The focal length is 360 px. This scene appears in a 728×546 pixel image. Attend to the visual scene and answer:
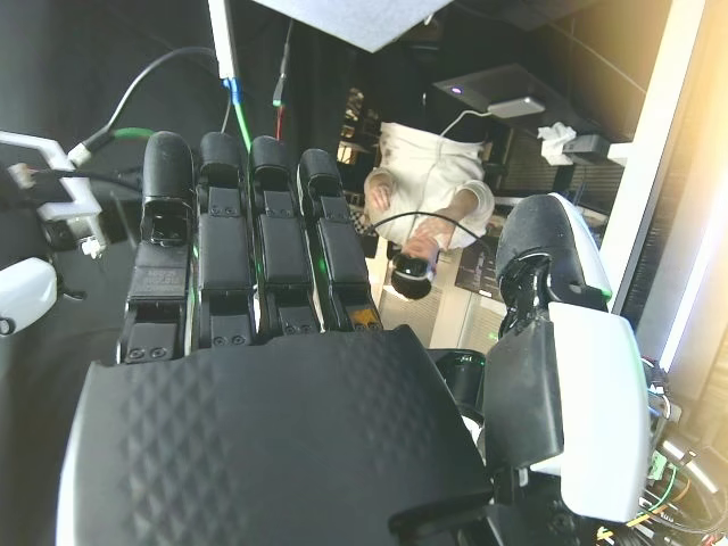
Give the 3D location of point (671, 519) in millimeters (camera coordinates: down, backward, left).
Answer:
(187, -285, -253)

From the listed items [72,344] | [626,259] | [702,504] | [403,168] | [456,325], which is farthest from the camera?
[456,325]

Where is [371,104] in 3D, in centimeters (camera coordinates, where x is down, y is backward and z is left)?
(-63.3, -119.8, -1.2)

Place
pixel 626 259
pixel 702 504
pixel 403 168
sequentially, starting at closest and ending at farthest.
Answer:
pixel 702 504 < pixel 626 259 < pixel 403 168

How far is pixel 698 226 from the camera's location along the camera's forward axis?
0.34 m

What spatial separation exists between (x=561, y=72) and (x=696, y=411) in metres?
0.70

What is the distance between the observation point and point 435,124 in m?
1.19

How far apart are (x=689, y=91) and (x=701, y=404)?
0.32 metres

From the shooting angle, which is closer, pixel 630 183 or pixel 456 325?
pixel 630 183

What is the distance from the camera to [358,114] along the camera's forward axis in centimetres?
124.8

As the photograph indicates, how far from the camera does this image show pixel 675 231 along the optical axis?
36.2 centimetres

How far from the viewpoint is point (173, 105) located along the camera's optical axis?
0.64 meters

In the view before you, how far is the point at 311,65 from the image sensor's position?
0.79 meters

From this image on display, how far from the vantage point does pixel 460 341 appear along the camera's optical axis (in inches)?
84.29

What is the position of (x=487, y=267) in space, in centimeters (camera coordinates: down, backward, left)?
(-15.2, -202.7, -66.4)

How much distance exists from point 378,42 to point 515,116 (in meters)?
0.62

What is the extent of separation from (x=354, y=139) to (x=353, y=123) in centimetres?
7.0

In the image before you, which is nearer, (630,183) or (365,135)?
(630,183)

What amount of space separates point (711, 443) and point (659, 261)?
0.593 feet

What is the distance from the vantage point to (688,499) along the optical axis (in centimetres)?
29.1

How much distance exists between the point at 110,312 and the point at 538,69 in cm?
97.3

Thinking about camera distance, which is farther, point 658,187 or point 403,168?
point 403,168

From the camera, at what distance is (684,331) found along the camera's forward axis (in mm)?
351
